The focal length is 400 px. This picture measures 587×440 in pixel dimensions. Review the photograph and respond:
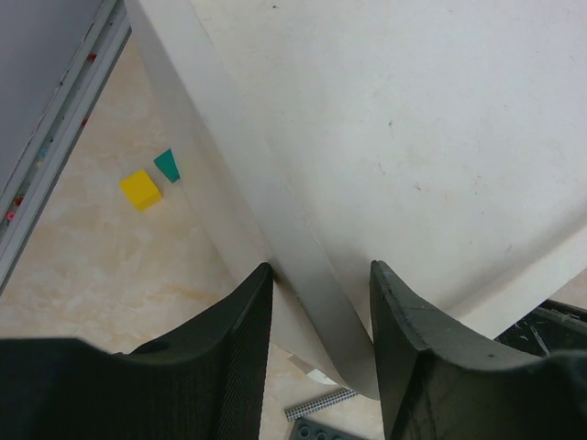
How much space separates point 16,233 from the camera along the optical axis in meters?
0.370

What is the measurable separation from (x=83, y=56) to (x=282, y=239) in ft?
1.439

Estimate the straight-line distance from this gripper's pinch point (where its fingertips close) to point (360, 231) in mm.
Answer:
29

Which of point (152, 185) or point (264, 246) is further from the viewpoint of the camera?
point (152, 185)

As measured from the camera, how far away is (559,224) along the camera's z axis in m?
0.177

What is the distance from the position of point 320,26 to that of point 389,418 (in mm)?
157

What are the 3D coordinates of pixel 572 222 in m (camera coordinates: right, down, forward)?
(0.132, 0.001, 0.177)

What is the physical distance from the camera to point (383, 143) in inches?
6.81

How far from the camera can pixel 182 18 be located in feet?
0.421

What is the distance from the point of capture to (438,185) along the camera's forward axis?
174mm

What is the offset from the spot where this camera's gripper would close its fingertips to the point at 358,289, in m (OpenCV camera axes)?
(0.016, 0.009, 0.014)

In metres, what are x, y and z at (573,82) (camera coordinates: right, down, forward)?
(0.143, -0.071, 0.190)

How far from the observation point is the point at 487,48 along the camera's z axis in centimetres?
18.6

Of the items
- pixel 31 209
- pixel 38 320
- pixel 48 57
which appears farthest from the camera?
pixel 48 57

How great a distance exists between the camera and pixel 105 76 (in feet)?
1.354

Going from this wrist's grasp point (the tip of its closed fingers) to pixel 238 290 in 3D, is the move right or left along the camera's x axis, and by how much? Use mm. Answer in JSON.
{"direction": "left", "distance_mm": 27}

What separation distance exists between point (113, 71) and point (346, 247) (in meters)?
0.349

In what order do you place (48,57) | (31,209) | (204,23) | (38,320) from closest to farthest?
(204,23) → (38,320) → (31,209) → (48,57)

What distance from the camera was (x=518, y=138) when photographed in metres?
0.182

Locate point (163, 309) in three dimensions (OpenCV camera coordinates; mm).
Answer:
(-115, 80, 362)

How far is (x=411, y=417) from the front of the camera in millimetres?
77

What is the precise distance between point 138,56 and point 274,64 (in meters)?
0.300

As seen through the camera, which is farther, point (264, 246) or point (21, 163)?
point (21, 163)

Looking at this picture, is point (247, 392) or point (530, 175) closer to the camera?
point (247, 392)

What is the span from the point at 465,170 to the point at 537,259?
0.050m

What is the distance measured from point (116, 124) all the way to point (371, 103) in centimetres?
30.1

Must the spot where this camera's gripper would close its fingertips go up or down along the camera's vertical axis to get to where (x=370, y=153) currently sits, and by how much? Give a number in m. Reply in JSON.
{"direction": "up", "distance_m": 0.048}
